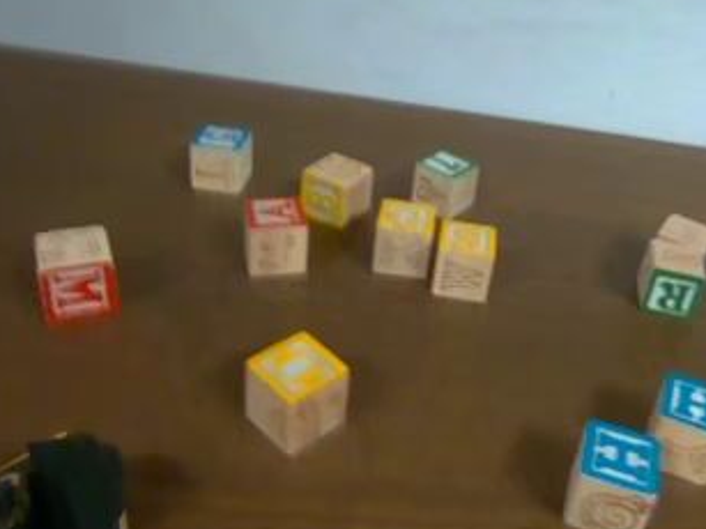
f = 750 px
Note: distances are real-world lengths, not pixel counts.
1. Please estimate how far the spot at x=435, y=339 lies from the spot at x=417, y=221.
7 centimetres
2. Depth comparison between the spot at x=417, y=221 and the spot at x=210, y=8: which is farther?
the spot at x=210, y=8
3. Depth of the spot at x=286, y=104 from the viewer?
60 centimetres
4. Could you estimate how much farther the spot at x=180, y=44 is from the camera than the spot at x=281, y=509?
33 centimetres
5. Are the camera and the spot at x=589, y=392 more than 51 centimetres apart?
no
6. What's the distance to the spot at x=435, y=339 from the camera position?
38 centimetres
